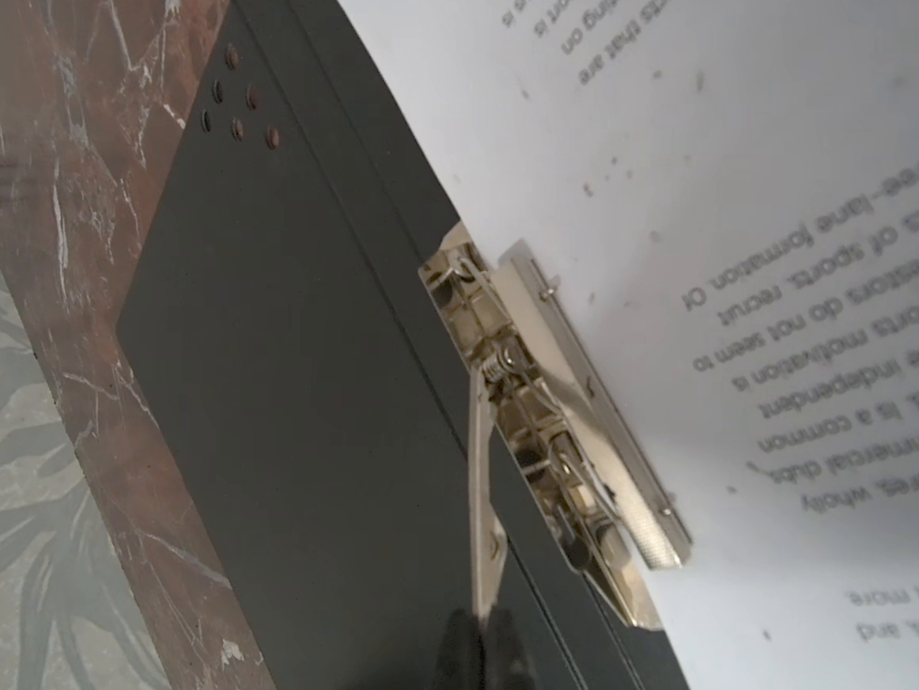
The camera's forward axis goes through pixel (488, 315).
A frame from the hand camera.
Can you work out the 3D position of the metal spine clip relative to the camera? Please use x right, y up, z backward and give the numbers in inches.
(0.9, -1.1, -4.5)
